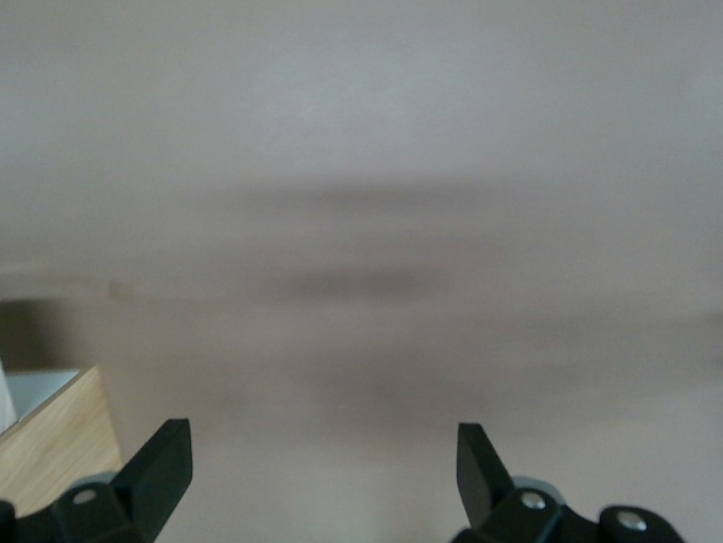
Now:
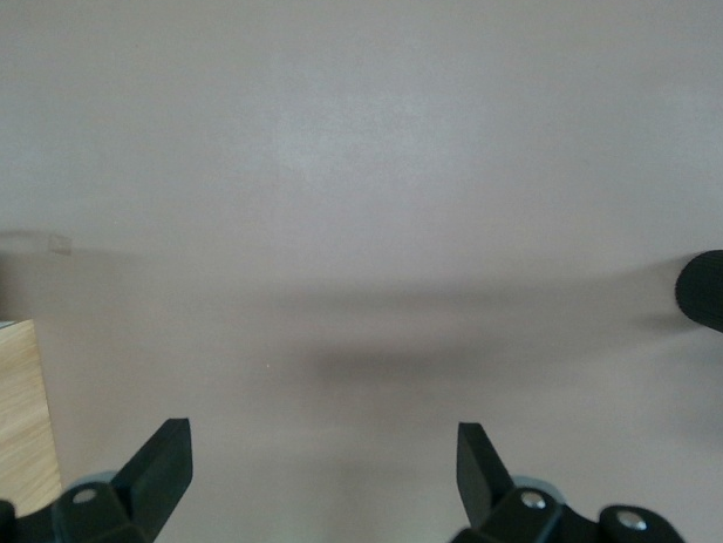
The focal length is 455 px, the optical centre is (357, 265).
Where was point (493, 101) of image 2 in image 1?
[592, 137]
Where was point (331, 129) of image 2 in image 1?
[413, 169]
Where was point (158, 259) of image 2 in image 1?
[227, 305]
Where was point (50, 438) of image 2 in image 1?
hidden
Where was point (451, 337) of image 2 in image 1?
[530, 375]
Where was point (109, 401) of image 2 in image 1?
hidden
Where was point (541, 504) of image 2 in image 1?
on the gripper
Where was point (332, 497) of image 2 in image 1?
[404, 521]
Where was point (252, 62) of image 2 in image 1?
[327, 95]
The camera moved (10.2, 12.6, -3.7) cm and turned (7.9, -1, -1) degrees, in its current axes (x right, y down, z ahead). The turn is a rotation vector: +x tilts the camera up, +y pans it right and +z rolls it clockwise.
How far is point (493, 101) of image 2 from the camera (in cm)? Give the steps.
Match in image 1: (592, 137)
Lens distortion: small
Without the rotation = (592, 137) rotated by (-7.9, 1, 1) degrees = (597, 206)
Shift in y = 206 - 101 = 105 px
Pixels from centre = 206 - 265 = -59 px
Depth = (focal length × move down - pixels from centre × move ahead) / shift = (455 × 12.6 - (-59) × (-3.7)) / 105 = (5733 - 218.3) / 105 = 5514.7 / 105 = 52.5 cm
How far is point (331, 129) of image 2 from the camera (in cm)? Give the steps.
Match in image 1: (413, 169)
Lens distortion: small
Without the rotation = (413, 169) rotated by (-7.9, 1, 1) degrees = (421, 234)
Shift in y = 234 - 129 = 105 px
Pixels from centre = 234 - 265 = -31 px
Depth = (focal length × move down - pixels from centre × move ahead) / shift = (455 × 12.6 - (-31) × (-3.7)) / 105 = (5733 - 114.7) / 105 = 5618.3 / 105 = 53.5 cm
